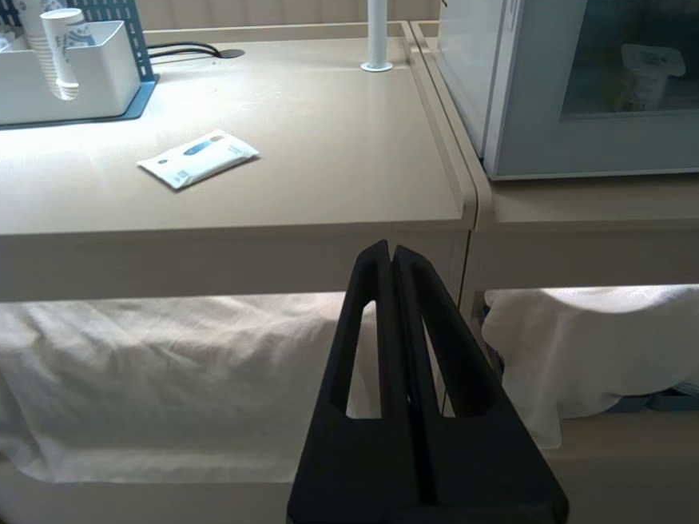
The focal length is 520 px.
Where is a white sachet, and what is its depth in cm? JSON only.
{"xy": [216, 152], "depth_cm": 67.0}
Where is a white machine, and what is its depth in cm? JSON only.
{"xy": [613, 82], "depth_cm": 55.4}
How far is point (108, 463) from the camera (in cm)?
89.3
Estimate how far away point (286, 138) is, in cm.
70.7
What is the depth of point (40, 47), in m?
0.741
